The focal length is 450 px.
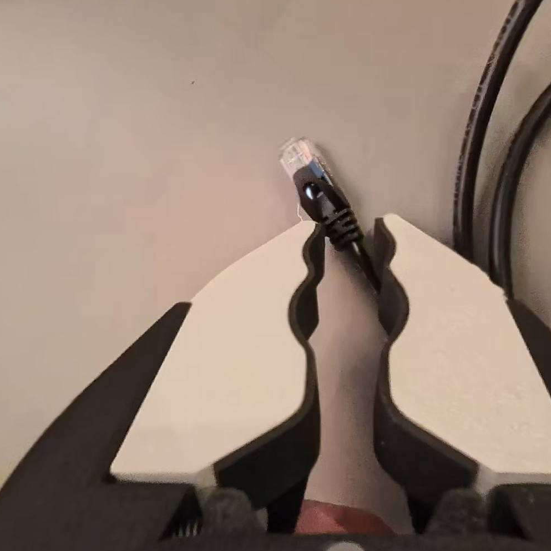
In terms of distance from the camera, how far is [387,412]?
7.0cm

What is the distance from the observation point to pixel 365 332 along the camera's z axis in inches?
5.65

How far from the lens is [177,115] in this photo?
180 mm

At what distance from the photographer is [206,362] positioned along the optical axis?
8.3 centimetres

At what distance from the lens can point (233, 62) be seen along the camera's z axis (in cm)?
16.9

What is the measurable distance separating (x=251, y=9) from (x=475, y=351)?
5.90 inches

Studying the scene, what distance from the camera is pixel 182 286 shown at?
0.582 ft

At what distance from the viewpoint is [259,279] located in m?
0.102

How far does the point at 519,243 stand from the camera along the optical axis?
0.122m

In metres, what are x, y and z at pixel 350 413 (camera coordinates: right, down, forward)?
(0.025, 0.045, 0.145)

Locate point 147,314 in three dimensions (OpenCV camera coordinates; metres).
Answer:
(-0.047, 0.015, 0.185)

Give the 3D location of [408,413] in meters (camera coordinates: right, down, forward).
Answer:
(0.021, 0.022, 0.069)

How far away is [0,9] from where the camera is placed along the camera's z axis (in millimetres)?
229
